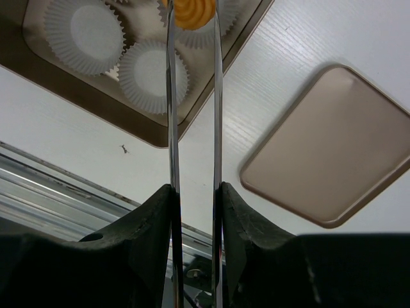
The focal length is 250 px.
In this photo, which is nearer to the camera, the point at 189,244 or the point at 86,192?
the point at 86,192

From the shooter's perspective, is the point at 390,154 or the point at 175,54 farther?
the point at 390,154

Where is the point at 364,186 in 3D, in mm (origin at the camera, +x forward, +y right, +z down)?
(353, 222, 43)

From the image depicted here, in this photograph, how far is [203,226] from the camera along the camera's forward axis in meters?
0.392

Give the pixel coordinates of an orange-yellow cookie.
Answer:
(193, 9)

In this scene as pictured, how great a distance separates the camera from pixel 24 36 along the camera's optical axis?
0.248 m

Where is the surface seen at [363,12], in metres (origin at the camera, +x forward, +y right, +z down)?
(0.244, 0.153, -0.139)

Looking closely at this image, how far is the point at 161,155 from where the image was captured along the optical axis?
32.5cm

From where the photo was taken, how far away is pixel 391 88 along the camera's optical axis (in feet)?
0.929

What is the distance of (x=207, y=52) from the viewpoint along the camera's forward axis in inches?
10.23

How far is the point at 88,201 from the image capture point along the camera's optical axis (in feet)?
1.204

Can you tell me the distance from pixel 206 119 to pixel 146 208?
8.23 inches

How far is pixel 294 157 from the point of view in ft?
1.067

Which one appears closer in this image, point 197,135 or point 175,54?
point 175,54

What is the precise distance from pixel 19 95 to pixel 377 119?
41.6 cm

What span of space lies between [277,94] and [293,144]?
6.9cm

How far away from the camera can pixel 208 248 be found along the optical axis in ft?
1.389

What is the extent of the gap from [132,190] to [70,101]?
0.162m
